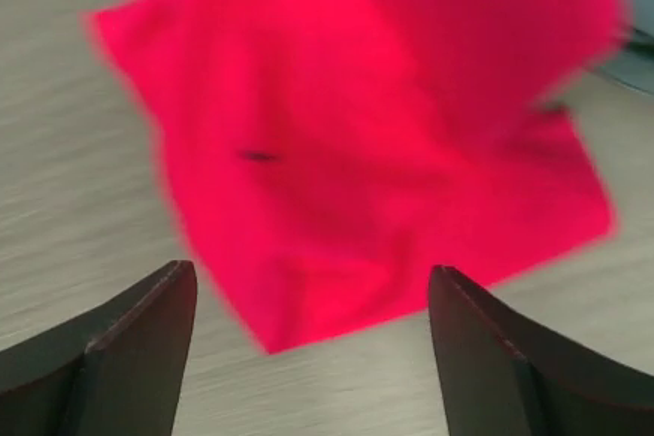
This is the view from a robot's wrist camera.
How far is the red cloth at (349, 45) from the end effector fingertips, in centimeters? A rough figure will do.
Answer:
18
